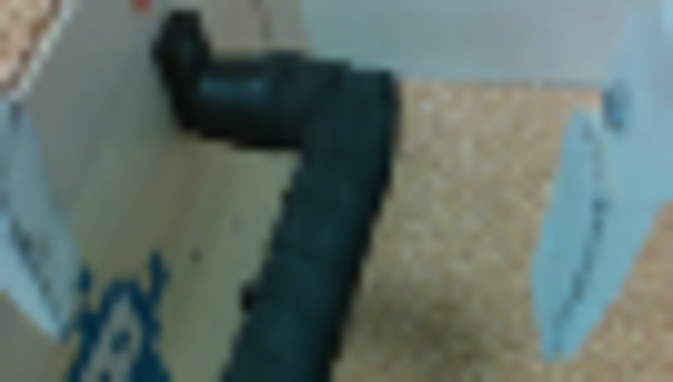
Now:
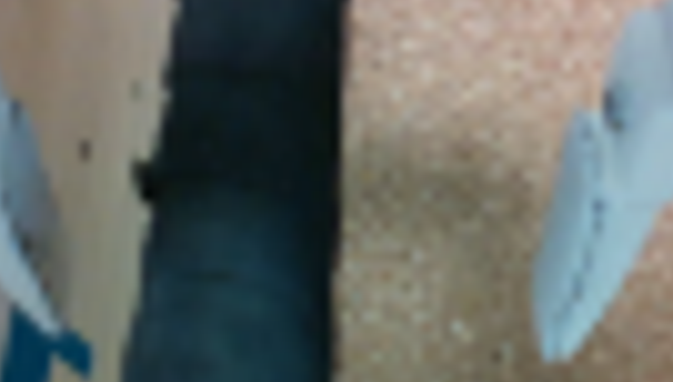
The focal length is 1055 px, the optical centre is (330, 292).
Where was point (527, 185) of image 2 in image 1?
[482, 338]
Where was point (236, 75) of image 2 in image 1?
[307, 255]
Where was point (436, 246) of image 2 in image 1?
[408, 365]
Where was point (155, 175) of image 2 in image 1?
[254, 297]
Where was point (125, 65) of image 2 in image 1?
[232, 204]
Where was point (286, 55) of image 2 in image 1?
[336, 250]
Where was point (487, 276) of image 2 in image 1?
out of view
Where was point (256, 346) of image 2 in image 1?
out of view
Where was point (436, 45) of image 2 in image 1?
[442, 226]
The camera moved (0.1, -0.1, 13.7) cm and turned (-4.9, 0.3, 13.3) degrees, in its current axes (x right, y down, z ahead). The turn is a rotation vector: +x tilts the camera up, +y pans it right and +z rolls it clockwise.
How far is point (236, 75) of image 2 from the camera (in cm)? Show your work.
In image 1: (307, 255)
Lens distortion: small
With the camera's turn undone = (307, 255) rotated by (4.9, -0.3, -13.3) degrees = (283, 172)
Disparity in y = 172 − 75 = 97 px
Pixels from centre = 172 − 292 = -120 px
Depth = (focal length × move down − pixels from centre × move ahead) / disparity = (1055 × (-0.1) − (-120) × 13.7) / 97 = (-105.5 − (-1644)) / 97 = 1538.5 / 97 = 15.9 cm
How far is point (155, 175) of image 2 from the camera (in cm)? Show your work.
In image 1: (254, 297)
Lens distortion: small
With the camera's turn undone = (254, 297) rotated by (4.9, -0.3, -13.3) degrees = (241, 225)
Disparity in x = 241 − 155 = 86 px
Pixels from centre = 241 − 330 = -89 px
Depth = (focal length × move right − pixels from centre × move ahead) / disparity = (1055 × 0.1 − (-89) × 13.7) / 86 = (105.5 − (-1219.3)) / 86 = 1324.8 / 86 = 15.4 cm
